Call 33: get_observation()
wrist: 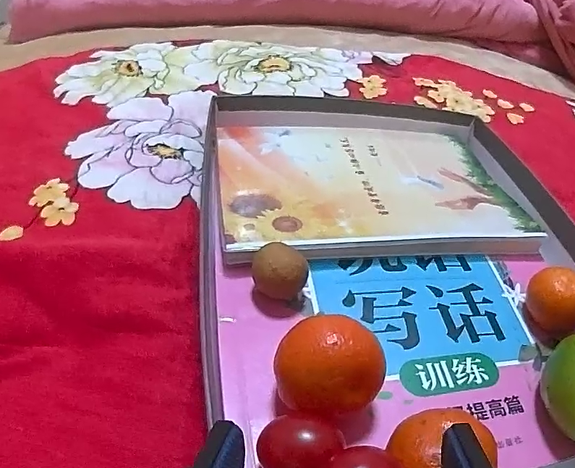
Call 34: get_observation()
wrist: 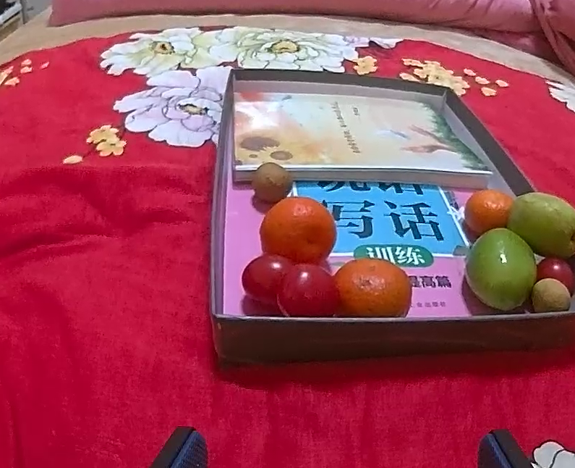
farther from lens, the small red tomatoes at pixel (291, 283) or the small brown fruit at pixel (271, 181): small brown fruit
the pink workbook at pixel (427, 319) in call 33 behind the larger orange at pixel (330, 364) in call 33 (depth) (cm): 6
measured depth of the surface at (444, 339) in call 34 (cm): 21
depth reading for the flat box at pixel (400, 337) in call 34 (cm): 20
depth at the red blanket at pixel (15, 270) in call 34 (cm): 26
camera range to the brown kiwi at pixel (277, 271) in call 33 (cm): 20
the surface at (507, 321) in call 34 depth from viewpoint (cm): 20
